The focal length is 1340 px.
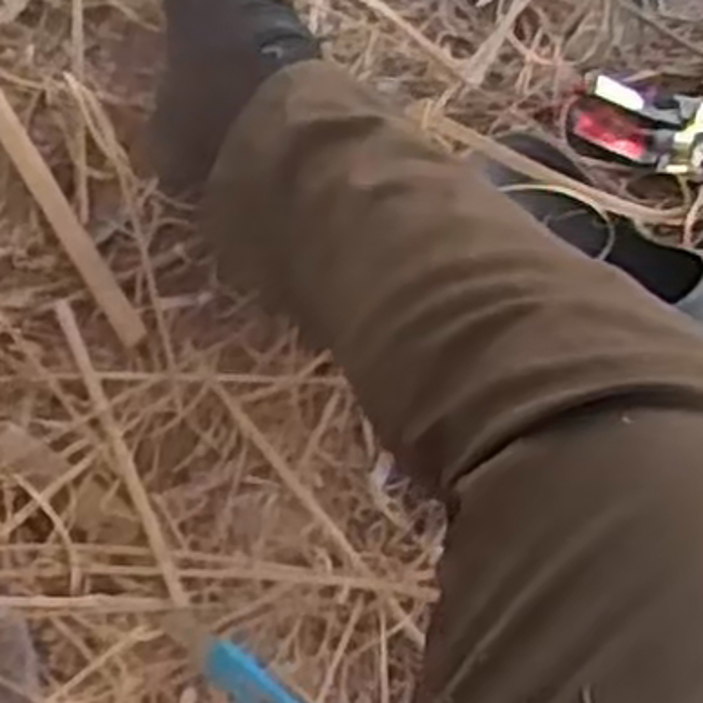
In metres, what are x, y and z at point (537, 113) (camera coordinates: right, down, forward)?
(0.114, -0.147, 0.817)

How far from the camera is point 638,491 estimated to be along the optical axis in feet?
1.506

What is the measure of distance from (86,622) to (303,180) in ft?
0.874

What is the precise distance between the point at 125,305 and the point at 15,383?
3.02 inches

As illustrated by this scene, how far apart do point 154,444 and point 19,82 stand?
253 mm

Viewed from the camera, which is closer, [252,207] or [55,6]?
[252,207]

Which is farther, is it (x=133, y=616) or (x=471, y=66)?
(x=471, y=66)

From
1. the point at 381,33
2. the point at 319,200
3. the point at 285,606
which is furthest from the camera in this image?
the point at 381,33

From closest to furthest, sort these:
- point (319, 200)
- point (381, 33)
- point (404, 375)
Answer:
point (404, 375), point (319, 200), point (381, 33)

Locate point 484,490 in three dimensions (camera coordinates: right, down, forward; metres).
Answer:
(0.049, 0.051, 0.498)

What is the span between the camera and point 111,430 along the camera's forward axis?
77.2cm

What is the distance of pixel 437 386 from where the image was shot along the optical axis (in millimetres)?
572

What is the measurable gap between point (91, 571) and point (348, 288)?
226 mm

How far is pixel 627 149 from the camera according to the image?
815 mm

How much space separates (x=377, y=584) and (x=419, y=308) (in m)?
0.197

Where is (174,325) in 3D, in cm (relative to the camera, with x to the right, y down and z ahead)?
(-10.4, -1.6, 79.9)

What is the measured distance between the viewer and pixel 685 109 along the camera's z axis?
2.678ft

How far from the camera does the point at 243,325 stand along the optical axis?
0.804 meters

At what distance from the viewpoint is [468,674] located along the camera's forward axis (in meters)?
0.467

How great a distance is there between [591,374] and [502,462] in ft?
0.161

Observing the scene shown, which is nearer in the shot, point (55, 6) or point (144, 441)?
point (144, 441)

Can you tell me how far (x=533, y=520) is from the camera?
0.477 m

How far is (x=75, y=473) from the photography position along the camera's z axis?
766mm
